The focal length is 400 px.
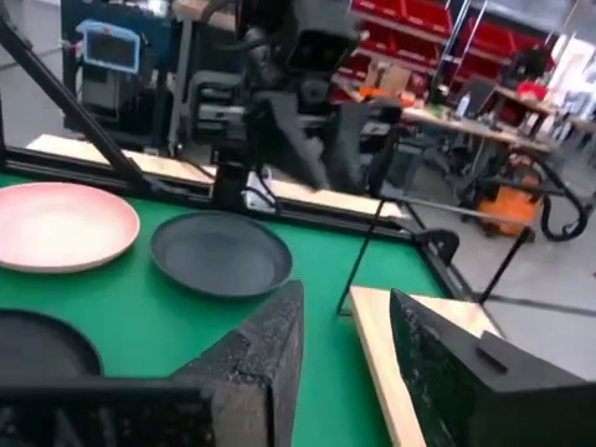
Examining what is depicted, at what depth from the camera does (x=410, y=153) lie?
2966 millimetres

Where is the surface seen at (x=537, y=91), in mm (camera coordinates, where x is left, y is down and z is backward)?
(-2076, -1149, -3449)

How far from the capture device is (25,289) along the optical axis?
0.420 meters

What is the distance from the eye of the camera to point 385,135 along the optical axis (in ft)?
1.242

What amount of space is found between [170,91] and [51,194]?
2.307 m

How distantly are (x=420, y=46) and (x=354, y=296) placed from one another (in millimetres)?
3511

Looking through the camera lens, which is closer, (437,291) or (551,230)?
(437,291)

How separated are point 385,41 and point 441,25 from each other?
0.505m

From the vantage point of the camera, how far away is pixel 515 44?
3559 millimetres

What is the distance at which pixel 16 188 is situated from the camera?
0.525m

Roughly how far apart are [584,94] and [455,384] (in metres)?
3.685

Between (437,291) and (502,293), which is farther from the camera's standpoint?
(502,293)

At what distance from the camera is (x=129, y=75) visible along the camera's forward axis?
95.94 inches

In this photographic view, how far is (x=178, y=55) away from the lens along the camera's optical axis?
2439 mm

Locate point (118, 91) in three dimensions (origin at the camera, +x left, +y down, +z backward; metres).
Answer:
(1.083, -0.798, -2.424)

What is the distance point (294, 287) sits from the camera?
3.84 inches

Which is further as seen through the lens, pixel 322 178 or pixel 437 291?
pixel 437 291

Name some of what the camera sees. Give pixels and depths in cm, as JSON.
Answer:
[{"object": "dark plate", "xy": [221, 253], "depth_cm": 56.3}, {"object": "pink plate", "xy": [50, 224], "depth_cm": 51.6}]
